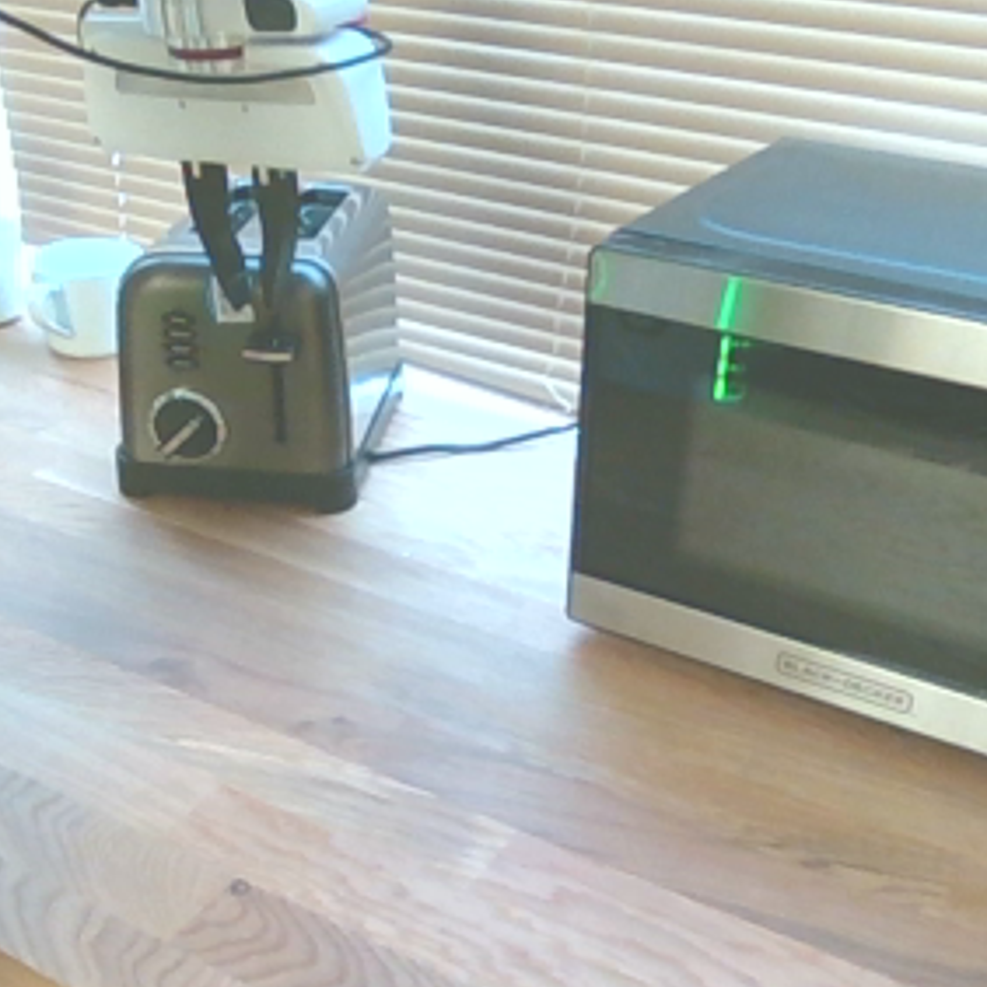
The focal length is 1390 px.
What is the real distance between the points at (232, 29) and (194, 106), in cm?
7.2
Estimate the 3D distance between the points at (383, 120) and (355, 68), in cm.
3.7
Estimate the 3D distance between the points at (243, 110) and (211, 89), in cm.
2.4
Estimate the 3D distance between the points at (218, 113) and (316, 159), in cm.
6.8
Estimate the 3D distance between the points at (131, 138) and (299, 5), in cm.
16.6
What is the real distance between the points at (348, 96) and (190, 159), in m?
0.133
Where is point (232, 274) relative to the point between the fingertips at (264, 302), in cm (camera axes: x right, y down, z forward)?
-1.9, -1.6, -1.0
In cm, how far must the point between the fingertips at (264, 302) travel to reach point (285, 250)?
5.2
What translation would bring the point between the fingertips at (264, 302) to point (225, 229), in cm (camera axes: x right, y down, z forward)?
-2.1, -4.1, -2.6
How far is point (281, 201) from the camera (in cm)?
83.1
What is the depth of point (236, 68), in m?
0.792
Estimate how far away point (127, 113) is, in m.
0.841
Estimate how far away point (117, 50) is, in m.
0.821
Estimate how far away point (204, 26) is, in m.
0.758
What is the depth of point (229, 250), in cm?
87.2
